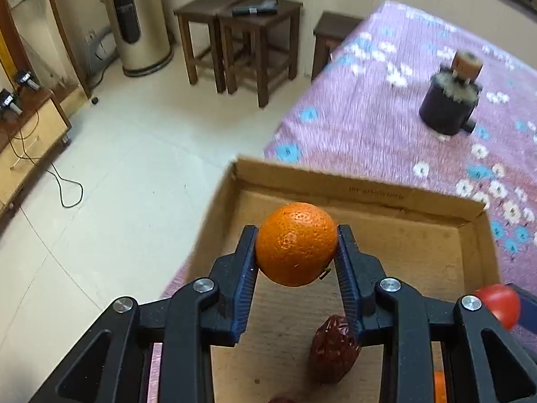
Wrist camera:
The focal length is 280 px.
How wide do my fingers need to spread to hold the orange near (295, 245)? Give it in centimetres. About 3.0 cm
